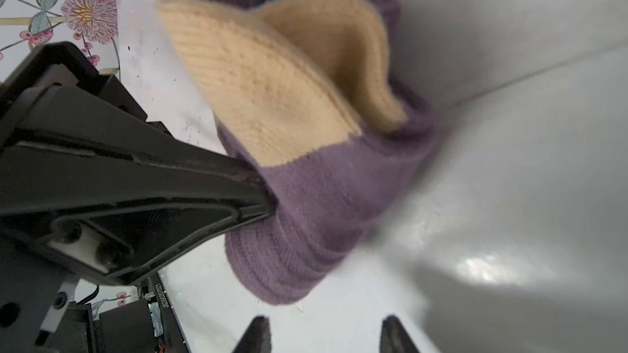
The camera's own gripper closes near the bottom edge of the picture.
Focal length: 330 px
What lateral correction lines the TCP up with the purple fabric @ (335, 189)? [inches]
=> 0.2 inches right
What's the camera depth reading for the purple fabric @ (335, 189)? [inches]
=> about 3.4 inches
